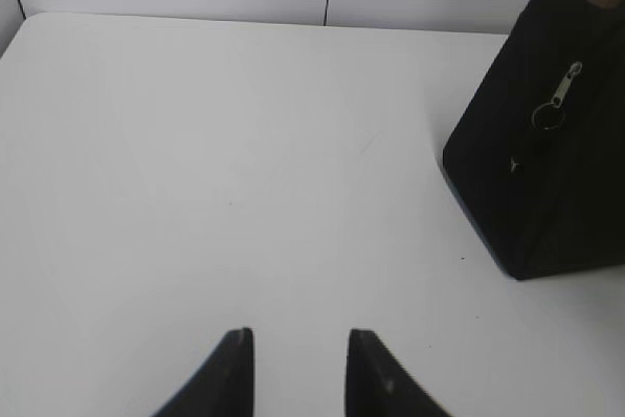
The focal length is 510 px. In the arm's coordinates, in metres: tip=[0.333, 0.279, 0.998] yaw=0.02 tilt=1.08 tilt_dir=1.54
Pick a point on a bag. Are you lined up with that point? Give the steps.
Bag: pixel (535, 148)
Going straight down, the gripper lands: below the picture
Error right in the picture ≈ 0.177 m
Error up in the picture ≈ 0.231 m
Picture right, in the arm's axes = (cos(yaw), sin(yaw)) = (cos(0.02), sin(0.02)) = (1.000, 0.020)
Picture up, in the arm's axes = (-sin(yaw), cos(yaw)) = (-0.020, 1.000)
Move = error right × picture right + error up × picture up = 0.177 × (1.000, 0.020) + 0.231 × (-0.020, 1.000) = (0.172, 0.235) m
Target = tip + move = (0.333, 0.279) + (0.172, 0.235) = (0.505, 0.514) m
Distance to move = √(0.172² + 0.235²) = 0.291 m
Lined up (within 0.02 m)? 0.291 ≥ 0.02, so no
